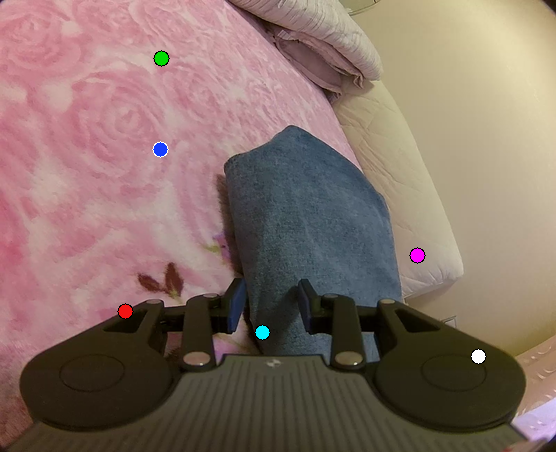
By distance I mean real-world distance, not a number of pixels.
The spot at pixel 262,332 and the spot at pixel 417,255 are 844 millimeters apart.
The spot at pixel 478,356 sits 52 millimeters from the camera.
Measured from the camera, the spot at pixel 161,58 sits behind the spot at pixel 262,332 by 49 millimeters.
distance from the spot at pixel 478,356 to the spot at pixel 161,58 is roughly 307 millimeters
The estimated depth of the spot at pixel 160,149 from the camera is 168 millimeters.
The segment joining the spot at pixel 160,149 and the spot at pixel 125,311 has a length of 122 millimeters.
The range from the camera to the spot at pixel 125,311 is 85 millimeters.
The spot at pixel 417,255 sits 819 millimeters from the camera.
